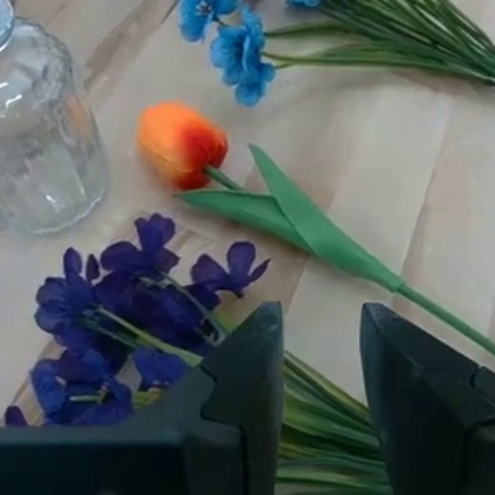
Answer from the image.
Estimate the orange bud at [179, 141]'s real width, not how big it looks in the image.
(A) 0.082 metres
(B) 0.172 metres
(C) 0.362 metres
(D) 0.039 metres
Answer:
D
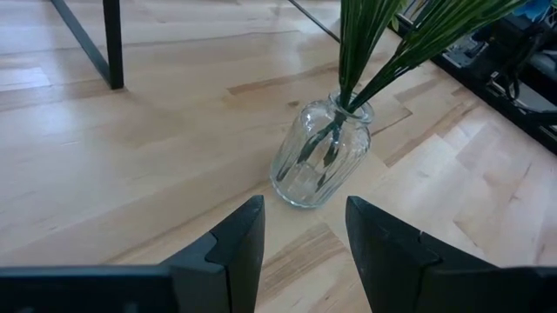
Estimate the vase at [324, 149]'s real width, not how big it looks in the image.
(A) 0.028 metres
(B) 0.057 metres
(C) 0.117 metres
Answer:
B
